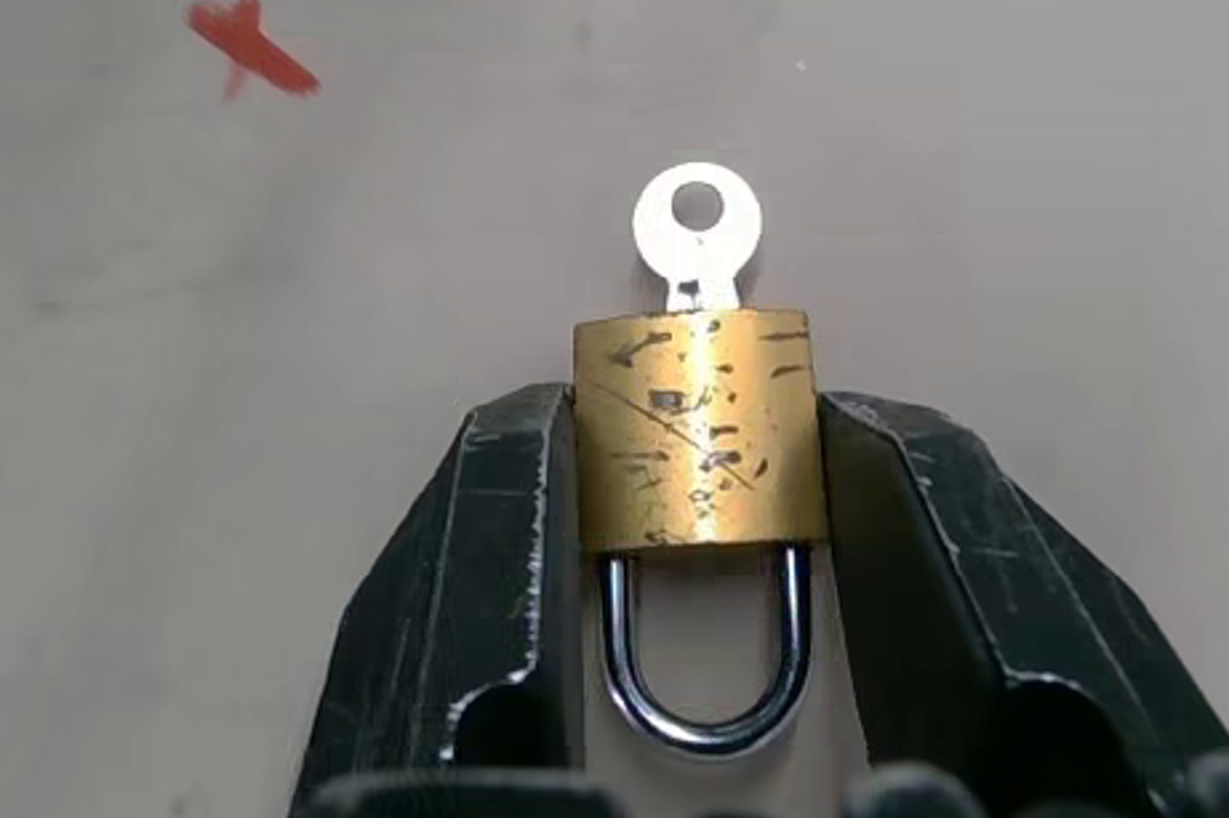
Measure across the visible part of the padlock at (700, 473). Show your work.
Physical size ≈ 5.5 cm
Opposite edges: (680, 167), (719, 754)
Apparent size = sqrt((719 - 680)^2 + (754 - 167)^2) = 588 px
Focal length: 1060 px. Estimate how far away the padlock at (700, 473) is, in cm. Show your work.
Depth = focal length * physical size / apparent size = 1060 * 5.5 / 588 = 9.9 cm
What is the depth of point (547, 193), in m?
0.106
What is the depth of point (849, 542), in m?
0.093
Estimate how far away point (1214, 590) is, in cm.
9.8
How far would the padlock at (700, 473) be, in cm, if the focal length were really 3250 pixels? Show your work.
Depth = focal length * physical size / apparent size = 3250 * 5.5 / 588 = 30.4 cm
